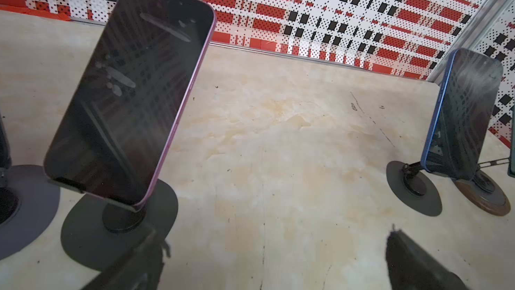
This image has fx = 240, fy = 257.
Question: What lateral correction lines the TCP up with the grey round-based stand at (94, 245)?
Answer: Left 143 millimeters

Question: pointing at the purple-edged phone at (113, 138): required horizontal and vertical move
Answer: Left 109 millimeters and up 0 millimeters

Question: Let me know the depth of the blue phone at (472, 75).
Answer: About 291 millimeters

Question: left or right of the jaws: the blue phone at (472, 75)
Answer: Right

Question: What is the remaining forward travel for the fingers to reach the grey round-based stand at (94, 245)?
Answer: About 64 millimeters

Question: Question for the scene: gripper goes 50 millimeters ahead in its facing direction — is the purple-edged phone at (113, 138) still beyond it? Yes or no?
Answer: Yes

